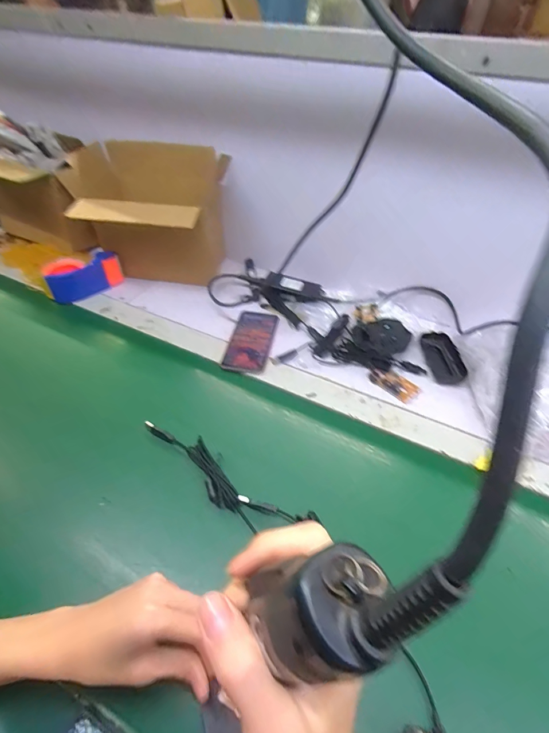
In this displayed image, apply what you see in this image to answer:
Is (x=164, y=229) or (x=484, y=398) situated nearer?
(x=484, y=398)

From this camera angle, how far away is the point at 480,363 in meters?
0.546

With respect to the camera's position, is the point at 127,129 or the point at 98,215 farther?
the point at 127,129

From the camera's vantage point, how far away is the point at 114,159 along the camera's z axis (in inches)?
25.72

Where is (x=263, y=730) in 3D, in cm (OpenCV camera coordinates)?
(-0.4, 13.4, 13.3)

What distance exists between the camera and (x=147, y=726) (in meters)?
0.307

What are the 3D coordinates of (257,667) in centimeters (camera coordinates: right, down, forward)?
(-0.7, 11.7, 13.9)

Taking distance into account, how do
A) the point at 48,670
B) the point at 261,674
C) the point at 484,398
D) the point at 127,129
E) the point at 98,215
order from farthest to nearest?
the point at 127,129 → the point at 98,215 → the point at 484,398 → the point at 48,670 → the point at 261,674

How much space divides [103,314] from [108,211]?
183 millimetres

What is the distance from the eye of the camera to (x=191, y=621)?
0.936 ft

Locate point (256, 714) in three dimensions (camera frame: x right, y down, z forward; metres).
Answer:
(-0.007, 0.130, 0.134)

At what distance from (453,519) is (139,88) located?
0.900 m

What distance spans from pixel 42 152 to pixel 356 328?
28.40 inches

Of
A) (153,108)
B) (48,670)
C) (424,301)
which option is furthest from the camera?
(153,108)

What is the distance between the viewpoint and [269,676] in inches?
5.50

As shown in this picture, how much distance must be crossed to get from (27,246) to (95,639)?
2.659ft

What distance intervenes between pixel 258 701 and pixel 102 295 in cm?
72.3

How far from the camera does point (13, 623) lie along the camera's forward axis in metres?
0.312

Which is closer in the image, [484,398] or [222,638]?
[222,638]

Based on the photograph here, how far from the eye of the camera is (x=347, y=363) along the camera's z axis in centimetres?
60.3

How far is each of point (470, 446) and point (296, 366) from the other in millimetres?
280

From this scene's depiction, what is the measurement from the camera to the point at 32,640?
0.959 feet

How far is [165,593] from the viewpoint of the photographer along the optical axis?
300 mm
